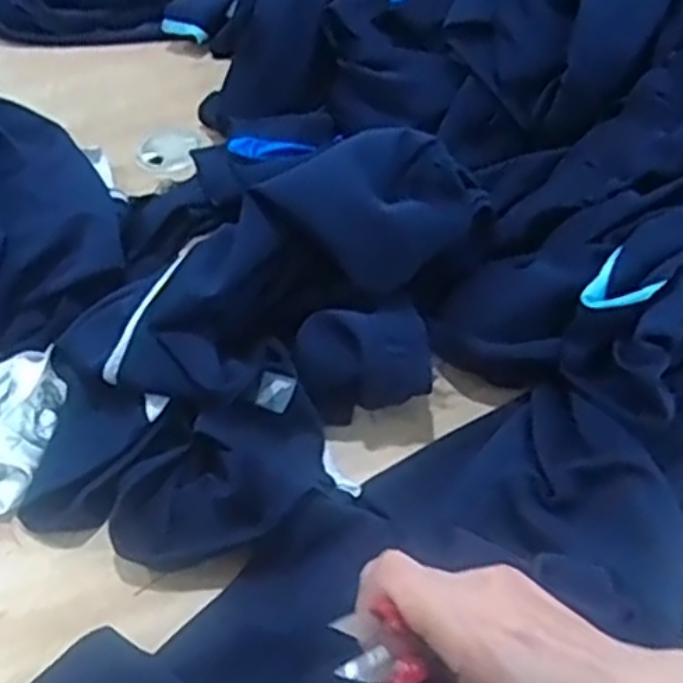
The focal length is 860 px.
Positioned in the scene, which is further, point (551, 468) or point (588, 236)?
point (588, 236)

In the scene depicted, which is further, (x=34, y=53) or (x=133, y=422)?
(x=34, y=53)

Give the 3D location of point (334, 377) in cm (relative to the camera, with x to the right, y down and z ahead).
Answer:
(-0.5, 2.4, 56.6)

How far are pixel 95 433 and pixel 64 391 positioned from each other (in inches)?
1.75

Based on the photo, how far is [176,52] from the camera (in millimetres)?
913

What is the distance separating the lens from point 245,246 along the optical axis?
1.844ft

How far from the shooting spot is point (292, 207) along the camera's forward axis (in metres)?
0.555

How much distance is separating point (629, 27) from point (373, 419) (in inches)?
12.70

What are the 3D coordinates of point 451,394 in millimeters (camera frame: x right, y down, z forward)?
(78, 38, 618)

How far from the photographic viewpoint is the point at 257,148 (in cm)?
73.4

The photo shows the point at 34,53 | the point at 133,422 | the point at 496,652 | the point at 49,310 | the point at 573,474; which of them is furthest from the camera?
the point at 34,53

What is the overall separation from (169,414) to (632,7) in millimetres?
423

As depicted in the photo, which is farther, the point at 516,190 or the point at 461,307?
the point at 516,190

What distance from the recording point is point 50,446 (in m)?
0.579

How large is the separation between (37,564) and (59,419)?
0.102 meters

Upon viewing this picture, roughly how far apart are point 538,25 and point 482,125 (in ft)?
0.255

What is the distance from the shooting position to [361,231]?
0.566 metres

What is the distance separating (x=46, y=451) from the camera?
1.894 ft

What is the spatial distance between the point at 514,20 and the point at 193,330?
32.7 centimetres

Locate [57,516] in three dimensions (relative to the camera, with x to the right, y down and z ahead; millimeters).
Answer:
(-191, 118, 561)

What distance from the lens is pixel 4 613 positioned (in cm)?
52.1

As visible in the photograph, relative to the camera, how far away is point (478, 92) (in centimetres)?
66.4

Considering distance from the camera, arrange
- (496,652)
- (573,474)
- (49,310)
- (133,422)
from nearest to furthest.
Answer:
(496,652), (573,474), (133,422), (49,310)
